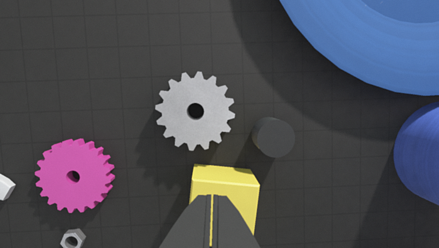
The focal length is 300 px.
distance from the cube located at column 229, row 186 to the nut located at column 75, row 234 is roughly 4.5 inches
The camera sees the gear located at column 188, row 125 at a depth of 7.4 inches.
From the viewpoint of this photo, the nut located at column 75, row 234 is 7.9 inches away.
